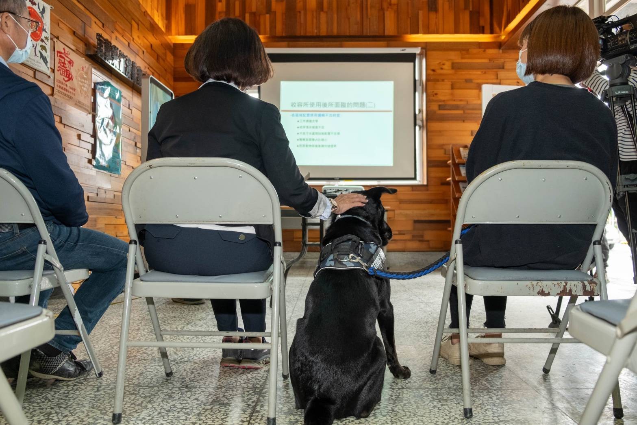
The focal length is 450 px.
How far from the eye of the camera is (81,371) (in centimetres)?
160

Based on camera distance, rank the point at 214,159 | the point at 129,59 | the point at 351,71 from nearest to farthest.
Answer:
the point at 214,159 < the point at 129,59 < the point at 351,71

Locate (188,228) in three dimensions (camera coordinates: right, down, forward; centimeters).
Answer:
(-39, 5, 135)

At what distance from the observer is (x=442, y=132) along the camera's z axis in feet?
19.5

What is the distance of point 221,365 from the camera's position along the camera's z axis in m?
1.73

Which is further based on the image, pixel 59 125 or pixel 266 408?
pixel 59 125

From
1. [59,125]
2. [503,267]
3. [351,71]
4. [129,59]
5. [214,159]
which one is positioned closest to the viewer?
[214,159]

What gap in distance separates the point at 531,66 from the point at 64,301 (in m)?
3.18

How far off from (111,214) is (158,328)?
3080 millimetres

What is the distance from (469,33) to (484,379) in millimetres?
5441

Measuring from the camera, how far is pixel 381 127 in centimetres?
588

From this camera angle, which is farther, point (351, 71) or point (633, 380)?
point (351, 71)

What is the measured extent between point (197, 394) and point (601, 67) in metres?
2.17

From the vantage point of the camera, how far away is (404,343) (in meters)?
2.07

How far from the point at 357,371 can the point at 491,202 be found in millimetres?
580

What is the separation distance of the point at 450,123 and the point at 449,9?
1514 millimetres

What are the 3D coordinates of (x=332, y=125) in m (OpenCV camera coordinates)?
(0.18, -1.12, 5.88)

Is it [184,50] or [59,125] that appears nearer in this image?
[59,125]

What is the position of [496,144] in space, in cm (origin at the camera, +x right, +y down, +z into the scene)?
(60, -23, 152)

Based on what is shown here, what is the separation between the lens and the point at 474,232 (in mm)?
1530

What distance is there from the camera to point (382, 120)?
5.88 meters

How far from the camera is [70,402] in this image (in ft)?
4.52

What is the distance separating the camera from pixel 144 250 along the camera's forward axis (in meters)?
1.41
